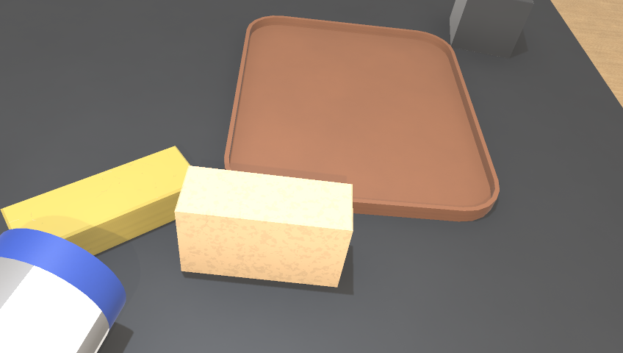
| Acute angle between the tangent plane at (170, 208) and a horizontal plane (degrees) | 90 deg |
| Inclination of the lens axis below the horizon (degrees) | 45 deg |
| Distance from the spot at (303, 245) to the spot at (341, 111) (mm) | 153 millimetres |
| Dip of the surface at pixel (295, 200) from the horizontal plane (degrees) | 0 deg |
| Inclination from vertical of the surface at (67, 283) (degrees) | 52 deg |
